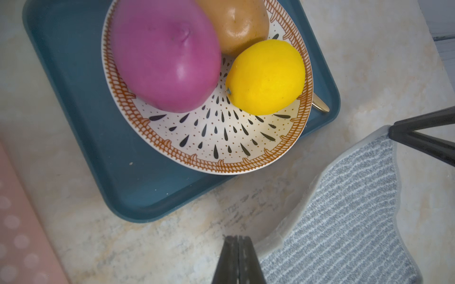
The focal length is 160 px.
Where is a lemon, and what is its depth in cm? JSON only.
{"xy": [266, 78], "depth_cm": 14.2}
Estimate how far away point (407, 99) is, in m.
0.302
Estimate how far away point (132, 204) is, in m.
0.151
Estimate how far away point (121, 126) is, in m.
0.156
